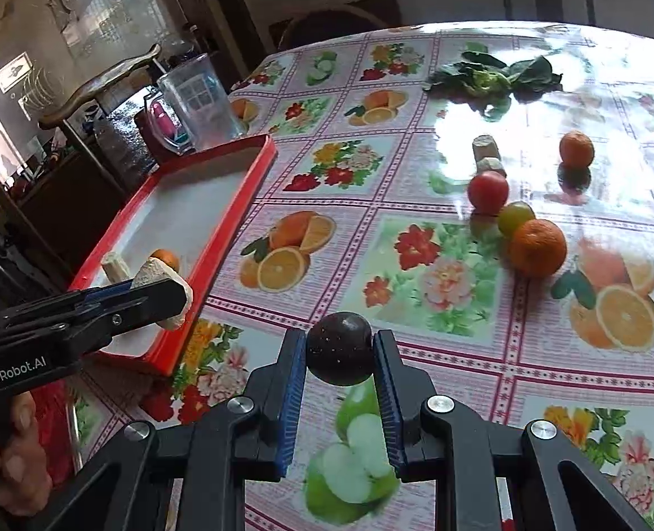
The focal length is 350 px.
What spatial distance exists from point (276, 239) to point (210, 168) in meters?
0.209

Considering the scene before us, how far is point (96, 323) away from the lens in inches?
4.88

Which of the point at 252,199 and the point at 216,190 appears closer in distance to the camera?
the point at 252,199

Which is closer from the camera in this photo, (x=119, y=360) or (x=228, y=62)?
(x=119, y=360)

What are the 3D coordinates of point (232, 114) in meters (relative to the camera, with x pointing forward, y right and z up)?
(0.450, -0.137, 0.215)

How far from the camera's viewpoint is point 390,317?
21.1 centimetres

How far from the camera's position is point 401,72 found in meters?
0.436

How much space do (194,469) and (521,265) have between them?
19.7 centimetres

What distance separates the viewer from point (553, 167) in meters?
0.246

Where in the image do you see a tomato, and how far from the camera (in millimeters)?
(487, 191), 225 millimeters

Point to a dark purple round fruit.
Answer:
[339, 355]

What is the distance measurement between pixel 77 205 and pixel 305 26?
4.788 ft

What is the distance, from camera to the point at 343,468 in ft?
0.518

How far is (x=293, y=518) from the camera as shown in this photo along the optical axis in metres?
0.145

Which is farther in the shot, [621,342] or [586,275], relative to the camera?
[586,275]

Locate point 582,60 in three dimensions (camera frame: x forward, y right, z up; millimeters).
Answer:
(315, 350, 277)

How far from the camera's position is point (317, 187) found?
33.6 centimetres

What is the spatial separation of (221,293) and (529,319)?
0.228 meters

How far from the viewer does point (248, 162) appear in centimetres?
41.2

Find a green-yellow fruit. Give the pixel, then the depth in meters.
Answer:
[515,216], 0.202 meters
